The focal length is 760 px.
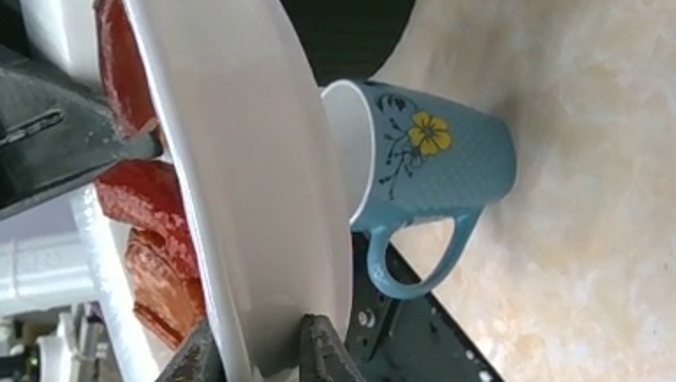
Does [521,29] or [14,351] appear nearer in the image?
[521,29]

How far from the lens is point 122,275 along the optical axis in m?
0.251

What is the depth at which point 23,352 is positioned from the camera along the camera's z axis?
1480mm

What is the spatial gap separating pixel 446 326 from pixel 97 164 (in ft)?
1.022

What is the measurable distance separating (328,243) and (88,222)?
156 millimetres

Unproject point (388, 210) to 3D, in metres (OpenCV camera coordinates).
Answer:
(0.025, 0.011, 0.403)

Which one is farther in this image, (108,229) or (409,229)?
(409,229)

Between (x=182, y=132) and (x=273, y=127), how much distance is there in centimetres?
2.4

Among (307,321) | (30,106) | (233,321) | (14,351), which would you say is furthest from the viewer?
(14,351)

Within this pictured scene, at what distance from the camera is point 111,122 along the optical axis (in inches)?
9.16

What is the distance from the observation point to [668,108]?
1.185 ft

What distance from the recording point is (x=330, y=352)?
0.118 meters

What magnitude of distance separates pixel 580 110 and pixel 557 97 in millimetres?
18

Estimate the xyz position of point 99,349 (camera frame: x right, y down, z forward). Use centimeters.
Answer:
(-47.2, 31.3, 146.1)

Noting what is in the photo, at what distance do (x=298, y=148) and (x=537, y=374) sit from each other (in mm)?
326

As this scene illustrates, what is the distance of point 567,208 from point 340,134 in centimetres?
13.2

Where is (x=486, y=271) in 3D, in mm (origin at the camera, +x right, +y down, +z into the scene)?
(89, 50, 468)

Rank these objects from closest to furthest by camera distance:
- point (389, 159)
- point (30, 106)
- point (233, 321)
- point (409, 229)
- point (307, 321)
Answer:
point (233, 321), point (307, 321), point (30, 106), point (389, 159), point (409, 229)

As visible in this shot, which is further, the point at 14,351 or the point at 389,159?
the point at 14,351

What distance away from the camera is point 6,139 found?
0.822 feet

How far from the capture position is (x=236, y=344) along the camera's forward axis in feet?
0.370

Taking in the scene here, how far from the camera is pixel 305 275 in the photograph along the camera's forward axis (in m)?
0.136

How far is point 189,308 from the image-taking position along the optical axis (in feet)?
0.636
